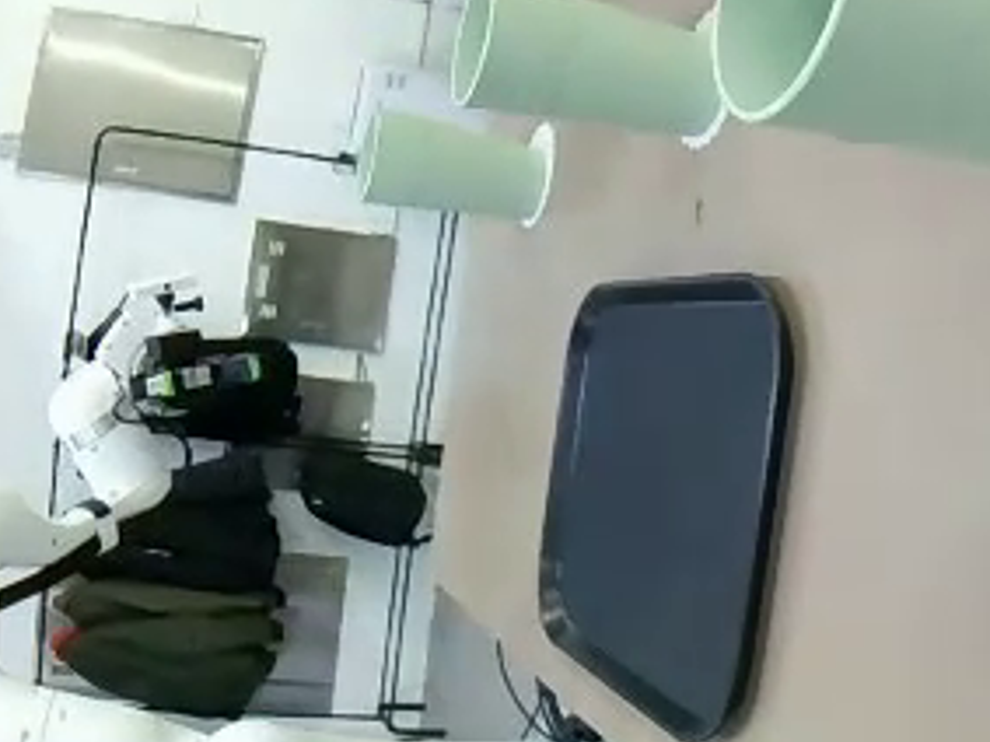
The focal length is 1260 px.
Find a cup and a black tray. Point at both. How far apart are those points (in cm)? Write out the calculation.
Cup: pixel (879, 19), depth: about 32.5 cm
Black tray: pixel (676, 362), depth: about 78.2 cm
Difference across the image: about 6.9 cm
Depth difference = 78.2 - 32.5 = 45.7 cm
Straight-line distance = sqrt(difference across the image^2 + depth difference^2) = sqrt(6.9^2 + 45.7^2) = 46.2 cm
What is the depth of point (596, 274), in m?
0.94
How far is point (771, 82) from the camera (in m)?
0.38
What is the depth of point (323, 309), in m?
4.42
